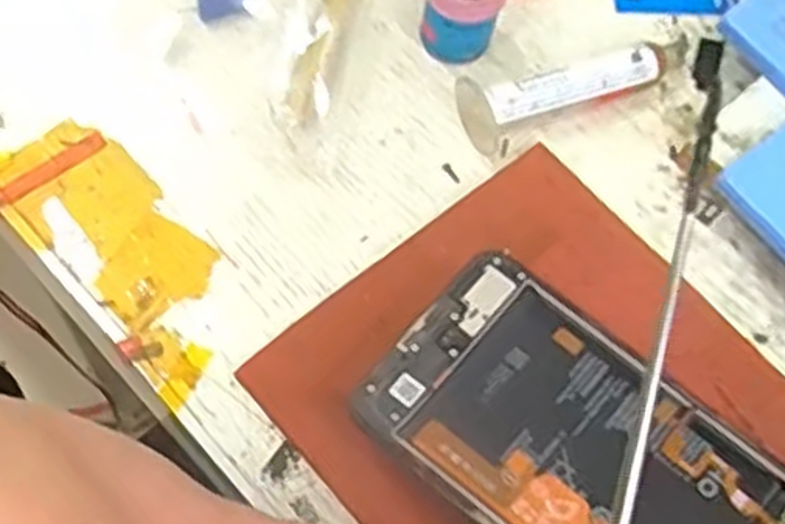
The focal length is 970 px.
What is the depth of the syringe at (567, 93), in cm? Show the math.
Edges: (455, 102), (682, 61)
Physical span: about 8.8 cm
Span in pixels = sqrt((682 - 455)^2 + (102 - 61)^2) = 231 px
Depth = focal length * physical span / span in pixels = 970 * 8.8 / 231 = 37.0 cm
